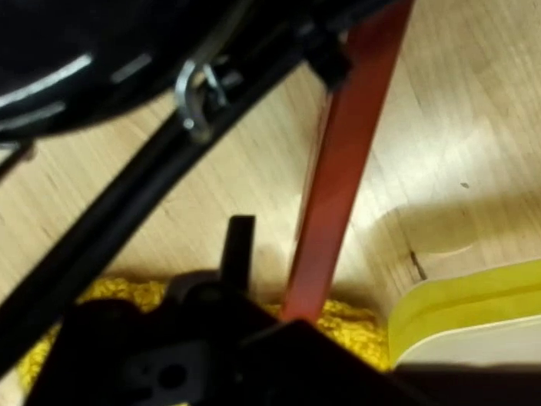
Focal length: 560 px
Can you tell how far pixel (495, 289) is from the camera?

About 24.4 cm

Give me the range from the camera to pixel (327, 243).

About 15.1 cm

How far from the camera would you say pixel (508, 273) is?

About 25.3 cm

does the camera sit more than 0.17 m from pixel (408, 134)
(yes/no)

Yes

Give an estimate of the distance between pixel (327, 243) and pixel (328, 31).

About 7.1 cm

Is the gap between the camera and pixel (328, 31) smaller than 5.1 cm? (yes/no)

No

